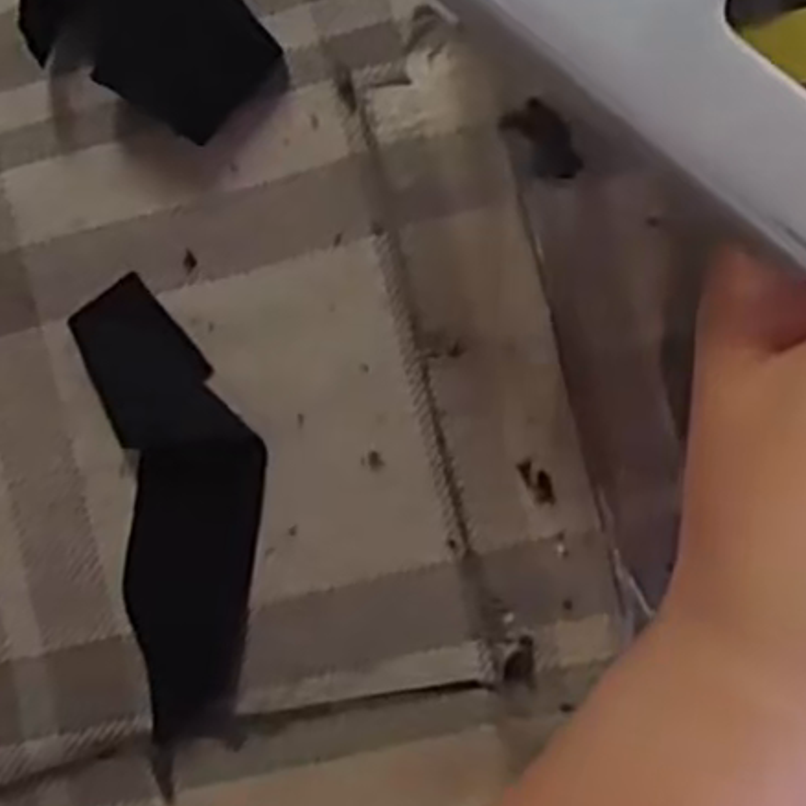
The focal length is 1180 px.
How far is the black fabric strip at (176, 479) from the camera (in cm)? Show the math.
Endpoints: (132, 273), (221, 712)
Actual size ≈ 11.1 cm
Apparent size = √((221 - 132)² + (712 - 273)²) = 448 px
Depth = focal length · actual size / apparent size = 1180 · 11.1 / 448 = 29.2 cm
